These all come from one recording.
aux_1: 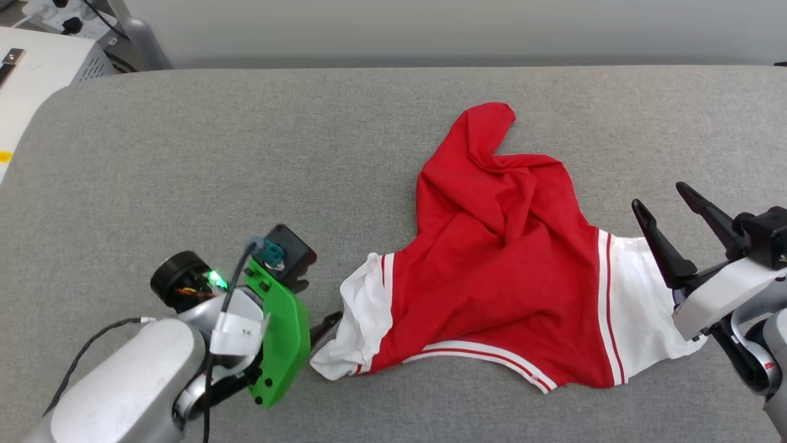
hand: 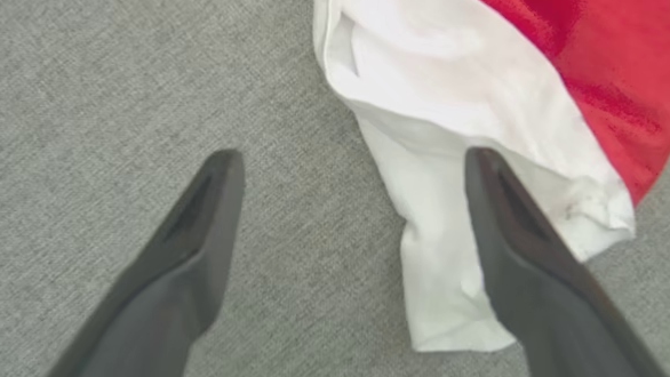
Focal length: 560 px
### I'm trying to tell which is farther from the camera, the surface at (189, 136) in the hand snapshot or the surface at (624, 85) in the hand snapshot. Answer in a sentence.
Of the two, the surface at (189, 136) in the hand snapshot and the surface at (624, 85) in the hand snapshot, the farther is the surface at (189, 136) in the hand snapshot.

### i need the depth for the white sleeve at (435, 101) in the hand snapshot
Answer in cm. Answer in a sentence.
The distance between the lens and the white sleeve at (435, 101) in the hand snapshot is 16.1 cm.

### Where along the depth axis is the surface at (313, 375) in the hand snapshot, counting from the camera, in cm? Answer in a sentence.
Looking through the camera, the surface at (313, 375) in the hand snapshot is about 18.1 cm away.

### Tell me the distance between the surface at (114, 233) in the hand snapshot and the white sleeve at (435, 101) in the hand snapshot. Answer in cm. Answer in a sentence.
distance from the surface at (114, 233) in the hand snapshot to the white sleeve at (435, 101) in the hand snapshot is roughly 10.8 cm

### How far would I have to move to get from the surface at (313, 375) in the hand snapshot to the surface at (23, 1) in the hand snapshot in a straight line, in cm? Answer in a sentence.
Measured point to point, the surface at (313, 375) in the hand snapshot and the surface at (23, 1) in the hand snapshot are 15.6 cm apart.

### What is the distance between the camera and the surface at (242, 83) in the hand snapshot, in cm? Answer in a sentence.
The surface at (242, 83) in the hand snapshot sits 18.0 cm from the camera.

